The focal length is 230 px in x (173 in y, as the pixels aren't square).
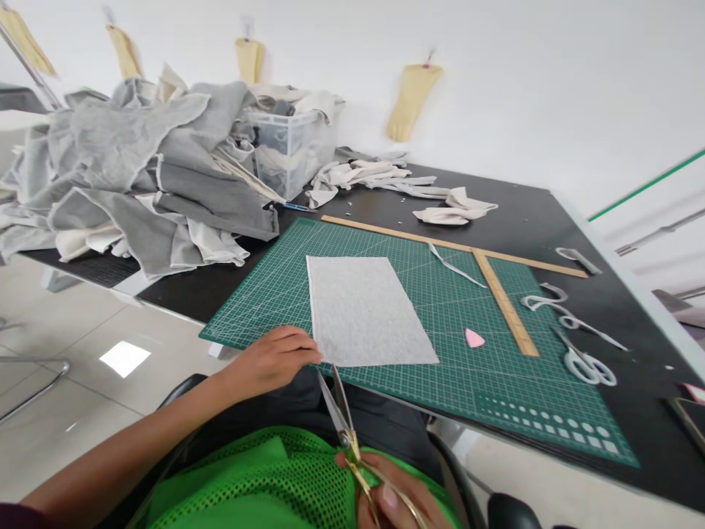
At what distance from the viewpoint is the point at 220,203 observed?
42.8 cm

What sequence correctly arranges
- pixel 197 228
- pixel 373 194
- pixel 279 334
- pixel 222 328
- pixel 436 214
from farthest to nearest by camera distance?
pixel 373 194
pixel 436 214
pixel 197 228
pixel 222 328
pixel 279 334

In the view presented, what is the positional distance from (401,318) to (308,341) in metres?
0.190

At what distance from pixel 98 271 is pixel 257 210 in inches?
14.12

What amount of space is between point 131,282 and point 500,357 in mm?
677

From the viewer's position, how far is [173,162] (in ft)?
1.163

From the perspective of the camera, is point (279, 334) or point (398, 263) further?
point (398, 263)

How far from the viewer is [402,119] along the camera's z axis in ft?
3.246

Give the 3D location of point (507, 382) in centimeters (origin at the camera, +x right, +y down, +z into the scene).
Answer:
(23.2, 24.0, 39.9)

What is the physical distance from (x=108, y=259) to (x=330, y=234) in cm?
49.6

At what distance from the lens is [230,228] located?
427 millimetres

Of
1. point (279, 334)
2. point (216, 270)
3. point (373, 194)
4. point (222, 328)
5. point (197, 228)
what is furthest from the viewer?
point (373, 194)

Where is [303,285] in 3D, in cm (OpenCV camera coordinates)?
(-9.8, 5.6, 44.0)

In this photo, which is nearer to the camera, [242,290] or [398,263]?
[242,290]

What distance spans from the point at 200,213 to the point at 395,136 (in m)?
1.027

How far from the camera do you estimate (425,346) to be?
1.322ft

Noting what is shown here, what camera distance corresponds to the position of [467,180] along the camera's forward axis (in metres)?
1.097

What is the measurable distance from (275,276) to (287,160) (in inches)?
15.97

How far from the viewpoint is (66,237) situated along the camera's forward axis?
1.126 feet

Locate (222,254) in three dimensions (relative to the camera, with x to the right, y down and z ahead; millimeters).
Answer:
(-262, -25, 417)

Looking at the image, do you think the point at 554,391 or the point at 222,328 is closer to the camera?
the point at 222,328

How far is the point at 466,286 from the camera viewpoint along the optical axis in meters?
0.547

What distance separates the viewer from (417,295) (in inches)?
19.23
